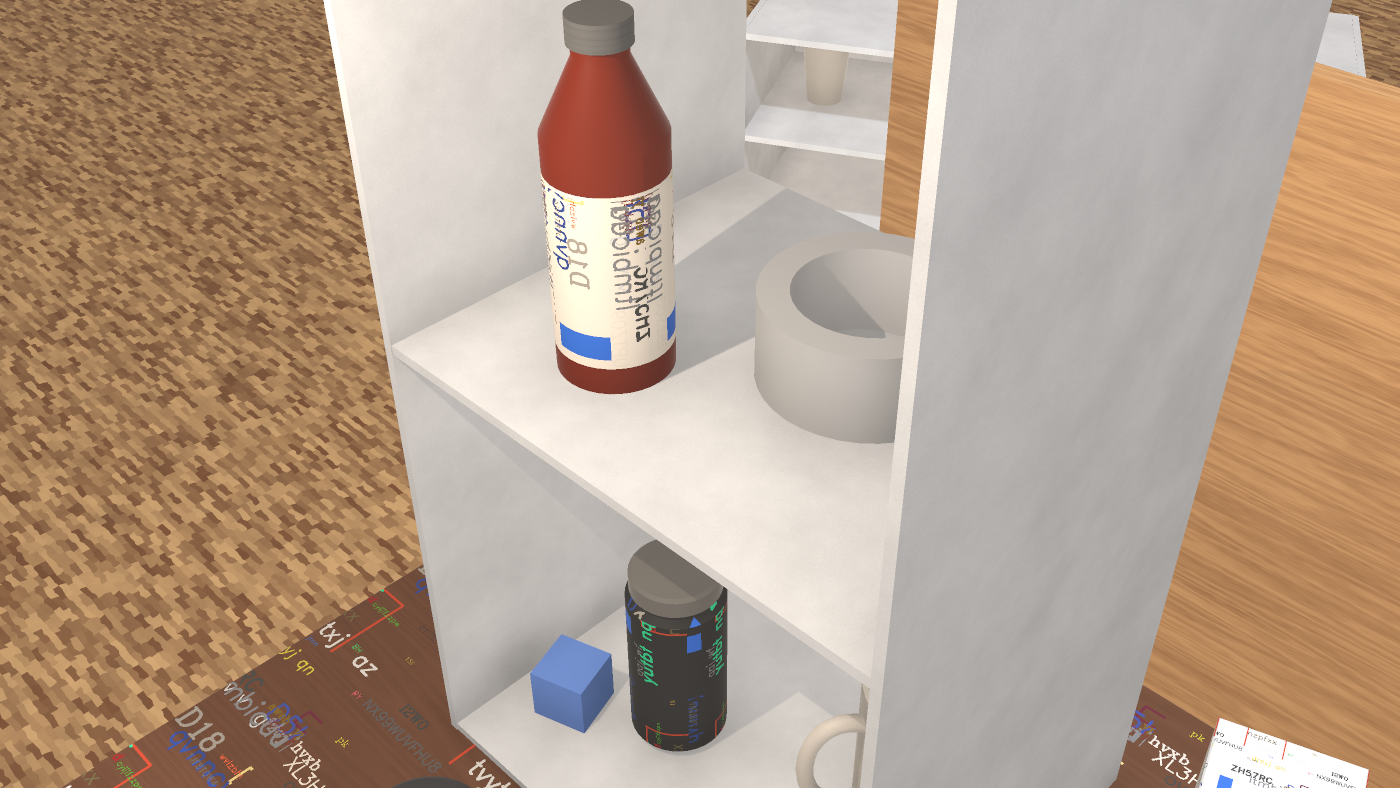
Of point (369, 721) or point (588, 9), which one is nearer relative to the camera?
point (588, 9)

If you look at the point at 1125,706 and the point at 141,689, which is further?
the point at 141,689

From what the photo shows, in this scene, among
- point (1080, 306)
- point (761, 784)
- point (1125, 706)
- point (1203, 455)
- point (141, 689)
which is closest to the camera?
point (1080, 306)

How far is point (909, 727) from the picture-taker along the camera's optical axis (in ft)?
1.86

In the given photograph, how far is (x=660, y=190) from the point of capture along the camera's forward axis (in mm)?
622

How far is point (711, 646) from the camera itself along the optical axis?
32.13 inches

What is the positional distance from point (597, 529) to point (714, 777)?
172mm

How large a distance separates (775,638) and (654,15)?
1.387 feet

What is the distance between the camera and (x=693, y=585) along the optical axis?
79.6 cm

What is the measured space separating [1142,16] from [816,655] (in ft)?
1.87

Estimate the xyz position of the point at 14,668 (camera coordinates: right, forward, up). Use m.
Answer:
(-0.889, 1.820, -0.356)

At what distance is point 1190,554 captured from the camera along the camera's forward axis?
118.8cm

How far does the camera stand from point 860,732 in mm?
769

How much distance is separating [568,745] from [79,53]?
9.908 feet

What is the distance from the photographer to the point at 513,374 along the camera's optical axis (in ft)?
2.26

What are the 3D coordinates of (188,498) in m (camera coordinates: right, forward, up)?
(-0.758, 2.080, -0.155)

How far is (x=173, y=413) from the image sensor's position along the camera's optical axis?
224.1 cm
